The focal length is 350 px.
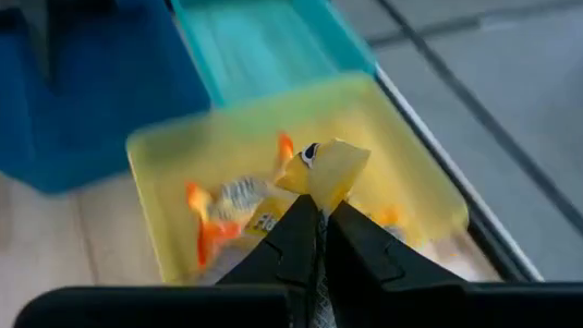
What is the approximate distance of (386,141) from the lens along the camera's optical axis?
38.3cm

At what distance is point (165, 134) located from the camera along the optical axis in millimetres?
315

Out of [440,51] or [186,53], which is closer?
[186,53]

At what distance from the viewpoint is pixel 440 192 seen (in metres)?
0.328

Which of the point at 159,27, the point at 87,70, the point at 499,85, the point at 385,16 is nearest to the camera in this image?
the point at 87,70

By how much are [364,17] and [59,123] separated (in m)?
1.770

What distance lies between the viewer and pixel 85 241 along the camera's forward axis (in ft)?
1.053

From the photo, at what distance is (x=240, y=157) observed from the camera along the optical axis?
1.251 feet

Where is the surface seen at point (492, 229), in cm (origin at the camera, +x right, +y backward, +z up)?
(20.1, -35.6, -6.6)

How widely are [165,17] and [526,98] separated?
5.912 feet

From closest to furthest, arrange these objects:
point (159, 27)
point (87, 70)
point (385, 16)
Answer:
1. point (87, 70)
2. point (159, 27)
3. point (385, 16)

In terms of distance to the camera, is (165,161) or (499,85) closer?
(165,161)

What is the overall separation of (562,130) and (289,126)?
1.731m

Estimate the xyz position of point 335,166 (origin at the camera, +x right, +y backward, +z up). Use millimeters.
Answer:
(14, -113, -1)

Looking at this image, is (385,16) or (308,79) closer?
(308,79)

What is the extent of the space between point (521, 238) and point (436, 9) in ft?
4.416

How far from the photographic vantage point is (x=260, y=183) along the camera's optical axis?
0.325 m

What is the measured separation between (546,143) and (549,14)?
1.078 metres

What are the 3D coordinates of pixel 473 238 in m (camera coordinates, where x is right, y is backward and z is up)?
(0.186, -0.363, -0.076)

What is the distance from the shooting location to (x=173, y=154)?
343 mm

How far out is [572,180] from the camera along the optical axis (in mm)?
1450

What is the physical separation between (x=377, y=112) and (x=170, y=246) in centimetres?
24.7

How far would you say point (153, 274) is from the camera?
0.315m
